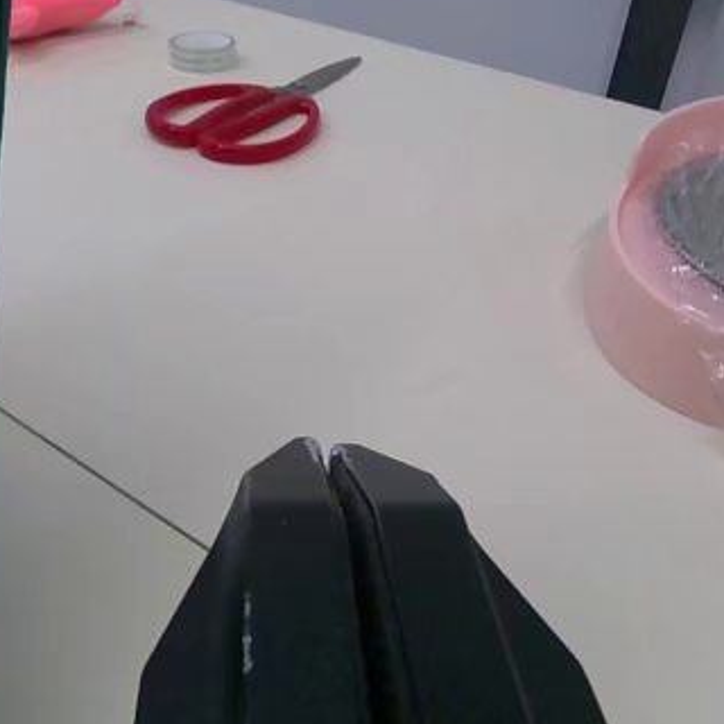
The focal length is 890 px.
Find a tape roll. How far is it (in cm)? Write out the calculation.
Position in the image: (197, 50)
Edges: (168, 50), (238, 50)
Size in the image = 238 - 168 = 70 px
Actual size ≈ 4.1 cm
Distance = focal length * actual size / size in the image = 890 * 4.1 / 70 = 52.1 cm
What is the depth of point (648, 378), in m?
0.292
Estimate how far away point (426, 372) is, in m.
0.299
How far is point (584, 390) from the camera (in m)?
0.295
